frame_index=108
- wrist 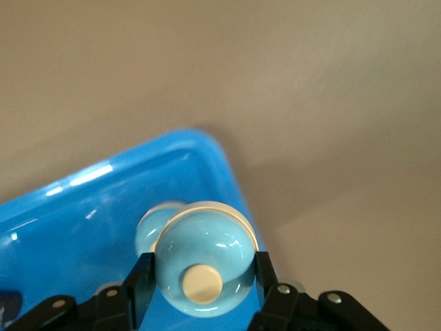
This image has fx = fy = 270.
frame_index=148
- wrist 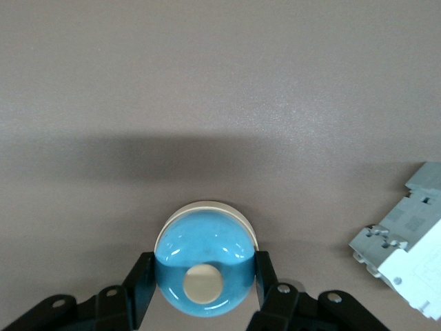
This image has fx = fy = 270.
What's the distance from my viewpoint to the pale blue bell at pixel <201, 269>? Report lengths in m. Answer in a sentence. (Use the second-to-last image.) The pale blue bell at pixel <201, 269> appears at a camera distance of 0.127 meters.
